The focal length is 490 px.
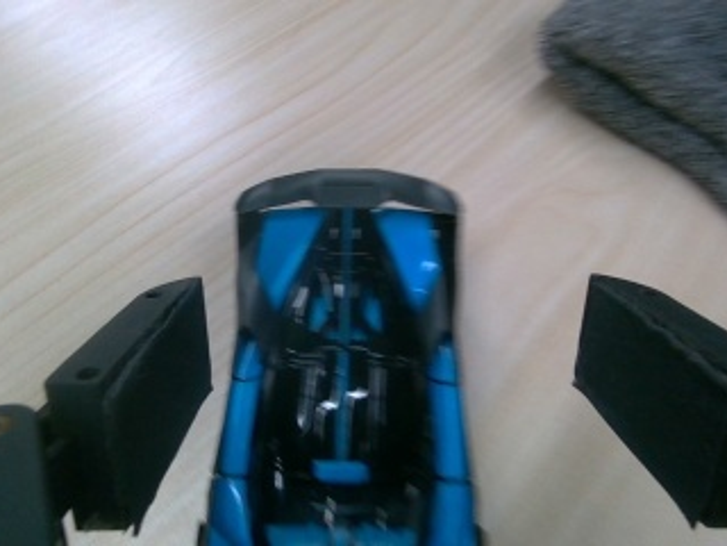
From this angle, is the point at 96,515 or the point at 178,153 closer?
the point at 96,515

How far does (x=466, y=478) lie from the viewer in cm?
11.9

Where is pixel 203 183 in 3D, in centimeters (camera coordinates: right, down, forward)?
(-6.4, -3.6, 19.3)

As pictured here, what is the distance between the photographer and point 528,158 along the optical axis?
0.204 meters

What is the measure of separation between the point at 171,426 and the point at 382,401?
0.056 m

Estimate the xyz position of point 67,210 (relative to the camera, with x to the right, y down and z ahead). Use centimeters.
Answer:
(-11.4, -2.4, 18.5)

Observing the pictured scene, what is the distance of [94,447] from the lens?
64mm

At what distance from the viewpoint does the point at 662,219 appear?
190mm

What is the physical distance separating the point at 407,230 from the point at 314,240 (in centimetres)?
2.7

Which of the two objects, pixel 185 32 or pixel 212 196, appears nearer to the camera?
pixel 212 196

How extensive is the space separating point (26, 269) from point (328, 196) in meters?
0.115

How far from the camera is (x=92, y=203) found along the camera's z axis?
187mm

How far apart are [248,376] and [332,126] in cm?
12.2

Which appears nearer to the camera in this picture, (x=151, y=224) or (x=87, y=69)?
(x=151, y=224)

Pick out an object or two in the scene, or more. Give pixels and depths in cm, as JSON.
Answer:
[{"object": "toy car", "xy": [346, 376], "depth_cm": 12.3}, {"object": "cloth", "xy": [703, 126], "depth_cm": 19.2}]

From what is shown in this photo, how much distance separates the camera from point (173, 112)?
8.37 inches

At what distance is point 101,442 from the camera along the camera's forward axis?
0.063 m

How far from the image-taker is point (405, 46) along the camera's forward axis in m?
0.238
